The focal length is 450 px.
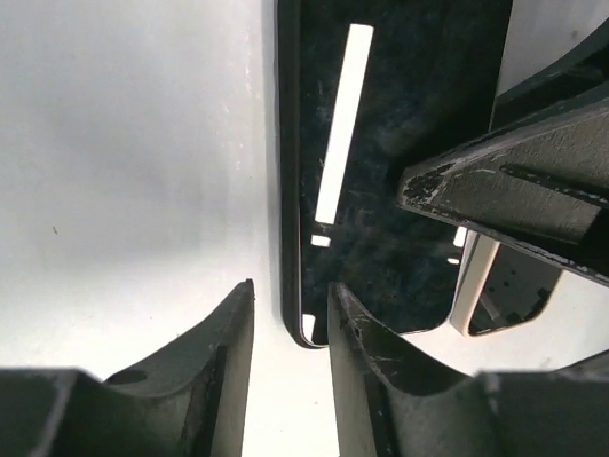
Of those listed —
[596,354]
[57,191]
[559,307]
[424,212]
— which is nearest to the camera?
[57,191]

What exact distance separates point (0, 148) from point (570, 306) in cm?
36.1

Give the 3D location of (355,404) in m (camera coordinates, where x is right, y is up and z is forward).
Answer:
(0.008, -0.029, 0.072)

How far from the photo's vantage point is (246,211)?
16.6 centimetres

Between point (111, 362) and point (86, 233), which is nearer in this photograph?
point (86, 233)

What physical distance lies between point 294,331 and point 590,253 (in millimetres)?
115

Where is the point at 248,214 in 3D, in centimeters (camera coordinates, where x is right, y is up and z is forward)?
(-2.1, 0.5, 16.7)

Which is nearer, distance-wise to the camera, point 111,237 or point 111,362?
point 111,237

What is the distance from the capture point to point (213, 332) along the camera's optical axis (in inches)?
3.88

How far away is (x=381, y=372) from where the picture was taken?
0.07 meters

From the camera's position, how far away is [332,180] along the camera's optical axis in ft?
0.54

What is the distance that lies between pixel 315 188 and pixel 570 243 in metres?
0.09

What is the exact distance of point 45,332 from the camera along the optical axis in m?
0.15

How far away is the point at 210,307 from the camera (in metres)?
0.18

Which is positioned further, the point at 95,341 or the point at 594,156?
the point at 95,341

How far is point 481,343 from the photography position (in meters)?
0.29

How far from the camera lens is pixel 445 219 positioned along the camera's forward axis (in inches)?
6.29

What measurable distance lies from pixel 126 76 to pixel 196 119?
0.02m

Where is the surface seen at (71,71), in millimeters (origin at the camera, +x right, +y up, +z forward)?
(-64, 43, 121)

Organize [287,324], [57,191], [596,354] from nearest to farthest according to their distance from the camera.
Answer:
1. [57,191]
2. [287,324]
3. [596,354]

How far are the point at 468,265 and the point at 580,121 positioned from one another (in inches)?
4.70

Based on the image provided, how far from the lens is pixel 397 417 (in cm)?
4.6

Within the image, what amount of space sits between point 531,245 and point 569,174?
0.03 metres
